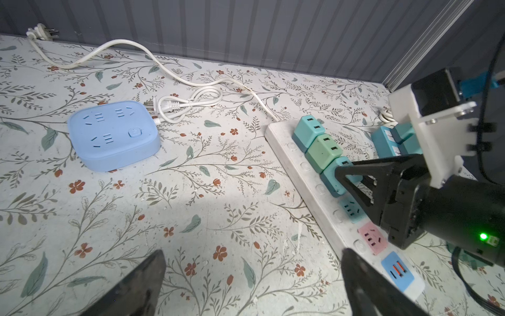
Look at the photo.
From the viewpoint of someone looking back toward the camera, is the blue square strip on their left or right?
Right.

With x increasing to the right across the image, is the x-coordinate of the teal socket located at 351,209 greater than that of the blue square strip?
Yes.

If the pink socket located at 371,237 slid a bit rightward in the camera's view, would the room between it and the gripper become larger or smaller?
Larger.

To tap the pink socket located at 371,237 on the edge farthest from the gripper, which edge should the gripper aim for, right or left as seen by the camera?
Right.

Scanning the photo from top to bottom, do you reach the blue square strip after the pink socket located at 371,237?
No.

